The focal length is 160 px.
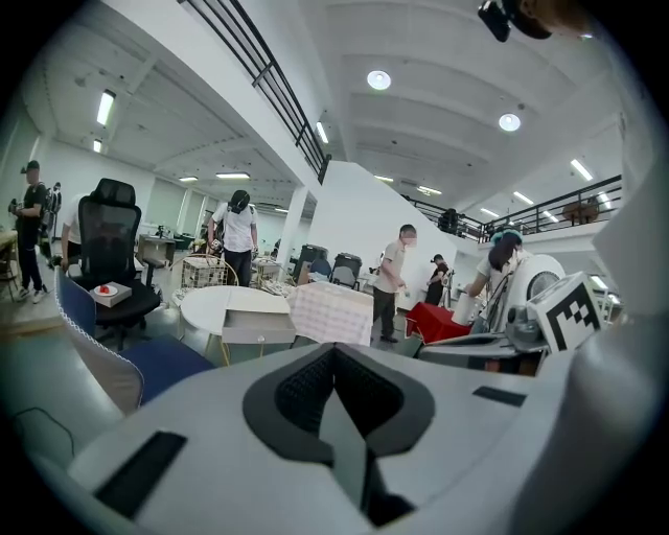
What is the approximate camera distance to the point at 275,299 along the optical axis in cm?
66.5

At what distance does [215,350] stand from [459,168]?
27.590 ft

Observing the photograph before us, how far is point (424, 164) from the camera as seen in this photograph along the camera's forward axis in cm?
534.3

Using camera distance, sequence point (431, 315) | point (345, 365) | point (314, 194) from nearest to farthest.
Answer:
1. point (345, 365)
2. point (431, 315)
3. point (314, 194)

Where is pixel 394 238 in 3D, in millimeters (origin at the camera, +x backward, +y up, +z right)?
(-3834, 748, 1540)

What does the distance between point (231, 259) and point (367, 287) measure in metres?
2.863

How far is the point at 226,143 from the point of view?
2.140 m

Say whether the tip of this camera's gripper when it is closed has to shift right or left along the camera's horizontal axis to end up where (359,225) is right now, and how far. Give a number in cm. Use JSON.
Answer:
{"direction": "right", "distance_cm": 64.2}

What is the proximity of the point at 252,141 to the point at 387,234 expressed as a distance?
11.475ft

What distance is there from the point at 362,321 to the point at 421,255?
3387 mm

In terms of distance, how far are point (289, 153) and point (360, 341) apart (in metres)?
3.053

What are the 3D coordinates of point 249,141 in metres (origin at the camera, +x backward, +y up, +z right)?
(-2.046, 2.132, -1.421)

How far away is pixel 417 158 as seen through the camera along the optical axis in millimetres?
5141

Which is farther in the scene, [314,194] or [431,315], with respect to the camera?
[314,194]

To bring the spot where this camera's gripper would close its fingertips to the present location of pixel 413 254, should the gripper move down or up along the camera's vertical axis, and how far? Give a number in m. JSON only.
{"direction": "up", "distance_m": 0.402}

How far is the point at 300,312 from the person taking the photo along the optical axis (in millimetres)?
1234

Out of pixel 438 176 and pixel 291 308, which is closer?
pixel 291 308

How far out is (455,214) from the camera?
4932 mm

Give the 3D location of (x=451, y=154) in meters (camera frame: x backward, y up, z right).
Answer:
(-4.193, 4.134, 4.230)

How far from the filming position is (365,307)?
1177 mm

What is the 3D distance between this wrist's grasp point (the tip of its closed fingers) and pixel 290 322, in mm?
519

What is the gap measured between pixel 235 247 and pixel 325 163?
12.822 ft

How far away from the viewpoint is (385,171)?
22.168ft

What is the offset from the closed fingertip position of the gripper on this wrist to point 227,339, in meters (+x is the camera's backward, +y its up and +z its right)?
(-0.289, -0.160, -0.328)

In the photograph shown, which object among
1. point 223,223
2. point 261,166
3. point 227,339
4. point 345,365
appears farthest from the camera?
point 261,166

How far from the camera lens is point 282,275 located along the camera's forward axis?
142.38 inches

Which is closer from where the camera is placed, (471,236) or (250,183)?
(250,183)
